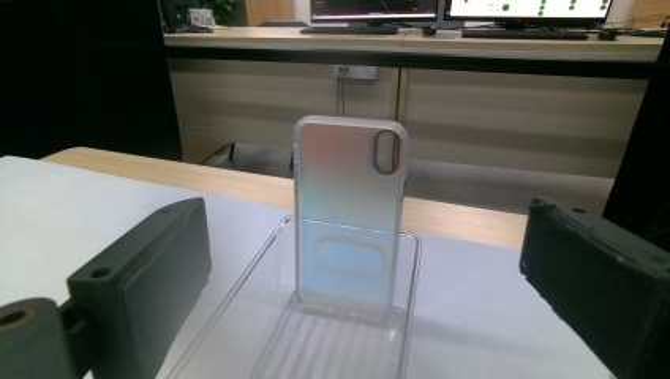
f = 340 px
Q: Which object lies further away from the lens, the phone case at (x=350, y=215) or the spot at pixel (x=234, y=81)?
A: The spot at pixel (x=234, y=81).
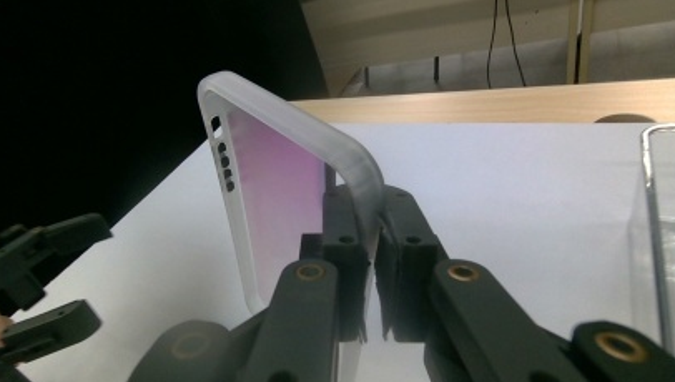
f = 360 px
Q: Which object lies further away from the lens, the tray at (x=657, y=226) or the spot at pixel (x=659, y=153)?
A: The spot at pixel (x=659, y=153).
